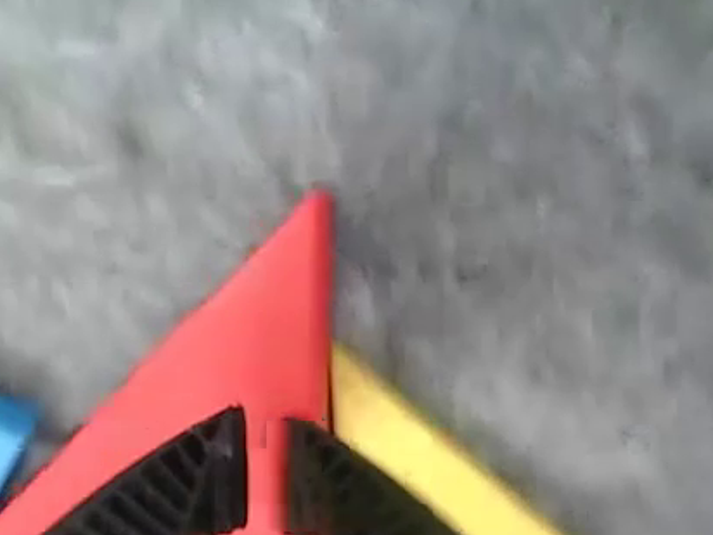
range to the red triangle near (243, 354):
6 inches
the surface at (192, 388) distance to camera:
6 inches
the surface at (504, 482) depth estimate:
6 inches
